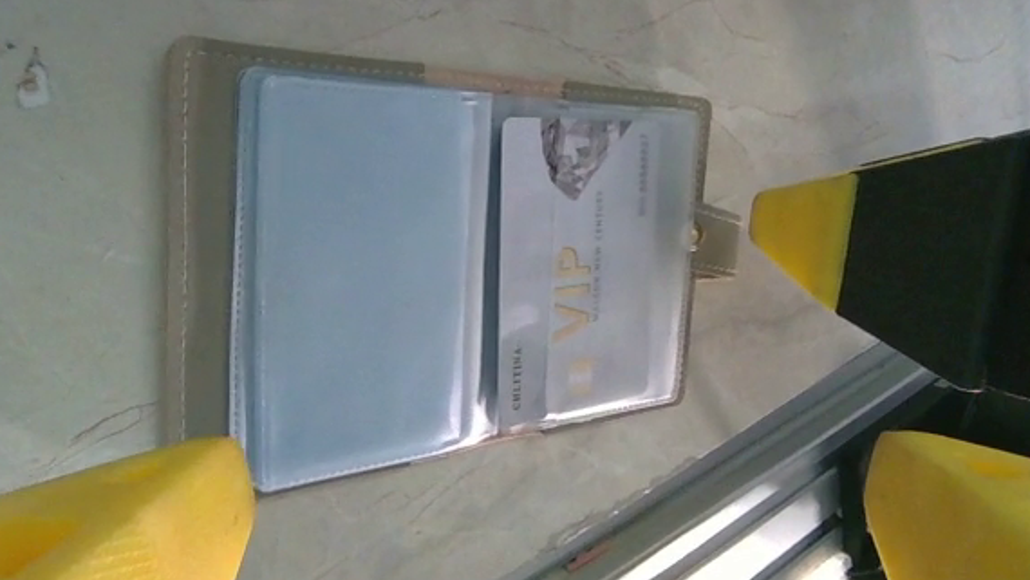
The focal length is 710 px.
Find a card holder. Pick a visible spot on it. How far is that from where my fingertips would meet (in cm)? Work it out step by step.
Where the fingertips would meet: pixel (557, 473), depth ≈ 9.3 cm
Card holder: pixel (338, 315), depth ≈ 16.6 cm
Forward = object depth - fingertip depth = 16.6 - 9.3 = 7.3 cm
Right of the fingertips ≈ -5.1 cm
Down from the fingertips ≈ -0.9 cm
Total distance = √(forward² + right² + down²) = √(7.3² + (-5.1)² + (-0.9)²) = 9.0 cm
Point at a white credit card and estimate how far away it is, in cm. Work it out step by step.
Position in the image: (580, 228)
Opposite edges: (589, 120), (589, 416)
Size in pixels = 416 - 120 = 296 px
Real size ≈ 8.8 cm
Depth = focal length · real size / size in pixels = 710 · 8.8 / 296 = 21.1 cm
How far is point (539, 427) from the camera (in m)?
0.20
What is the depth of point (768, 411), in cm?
28.0
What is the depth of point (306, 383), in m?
0.16
